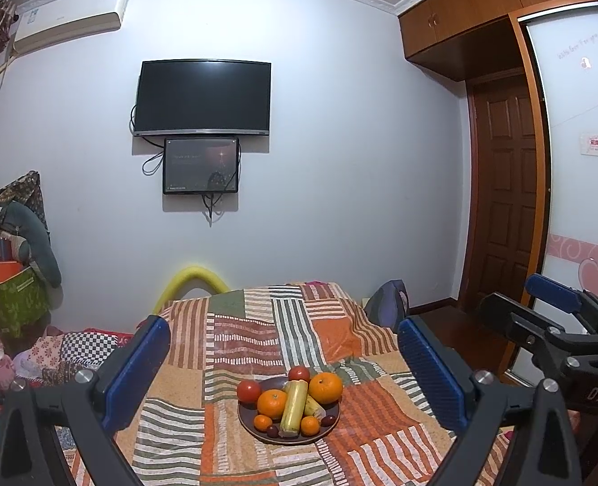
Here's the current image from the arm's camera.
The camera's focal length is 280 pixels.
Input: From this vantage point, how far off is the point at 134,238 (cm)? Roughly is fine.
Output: 130 centimetres
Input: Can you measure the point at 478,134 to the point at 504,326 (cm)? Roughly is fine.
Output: 240 centimetres
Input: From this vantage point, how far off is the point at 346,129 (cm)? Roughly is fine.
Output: 160 centimetres
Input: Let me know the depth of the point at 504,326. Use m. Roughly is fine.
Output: 0.11 metres
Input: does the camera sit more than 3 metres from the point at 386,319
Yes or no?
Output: No
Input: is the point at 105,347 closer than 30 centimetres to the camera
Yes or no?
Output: No
